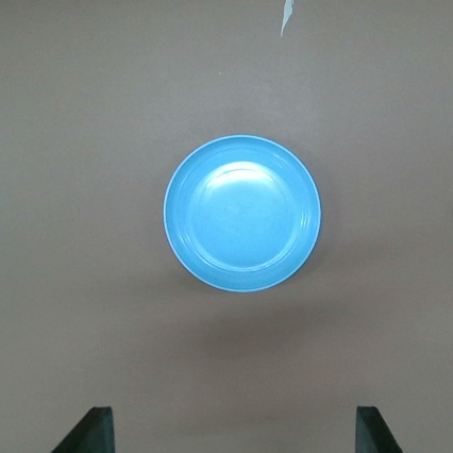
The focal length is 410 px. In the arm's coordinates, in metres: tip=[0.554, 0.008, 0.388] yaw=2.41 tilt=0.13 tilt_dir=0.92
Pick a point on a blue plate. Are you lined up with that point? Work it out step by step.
Blue plate: pixel (242, 201)
Going straight down, the gripper lands at: (250, 243)
Gap right in the picture ≈ -0.008 m
Gap up in the picture ≈ 0.054 m
Picture right, in the arm's axes = (cos(yaw), sin(yaw)) = (cos(2.41), sin(2.41)) = (-0.744, 0.668)
Picture up, in the arm's axes = (-sin(yaw), cos(yaw)) = (-0.668, -0.744)
Move = gap right × picture right + gap up × picture up = -0.008 × (-0.744, 0.668) + 0.054 × (-0.668, -0.744) = (-0.030, -0.046) m
New position = tip + move = (0.554, 0.008) + (-0.030, -0.046) = (0.524, -0.038) m
Length of the move = √((-0.030)² + (-0.046)²) = 0.055 m
Lined up (within 0.02 m)? 0.055 ≥ 0.02, so no
